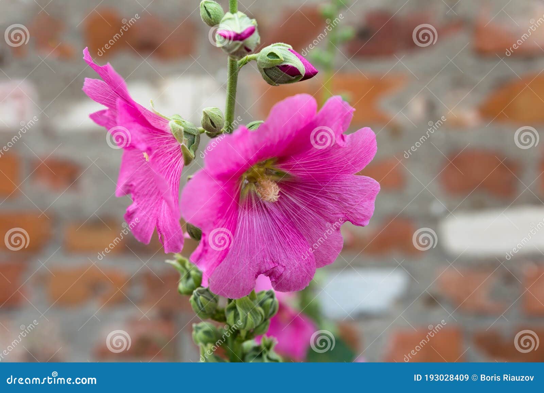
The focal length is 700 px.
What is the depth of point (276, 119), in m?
0.280
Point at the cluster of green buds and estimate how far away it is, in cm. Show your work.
Location: (228, 319)
Edges: (166, 261), (281, 361)
Span in the image = √((281 − 166)² + (361 − 261)²) = 152 px
Physical span ≈ 7.2 cm
Depth = focal length × physical span / span in the image = 700 × 7.2 / 152 = 33.2 cm
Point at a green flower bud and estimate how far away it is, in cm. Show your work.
Location: (283, 65)
Edges: (257, 58), (317, 73)
Span in the image = √((317 − 257)² + (73 − 58)²) = 62 px
Physical span ≈ 2.7 cm
Depth = focal length × physical span / span in the image = 700 × 2.7 / 62 = 30.5 cm
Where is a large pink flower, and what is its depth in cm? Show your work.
Location: (140, 159)
Edges: (86, 49), (176, 251)
Span in the image = √((176 − 86)² + (251 − 49)²) = 221 px
Physical span ≈ 9.6 cm
Depth = focal length × physical span / span in the image = 700 × 9.6 / 221 = 30.4 cm
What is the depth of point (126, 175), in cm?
30.7
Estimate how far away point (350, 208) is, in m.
0.311
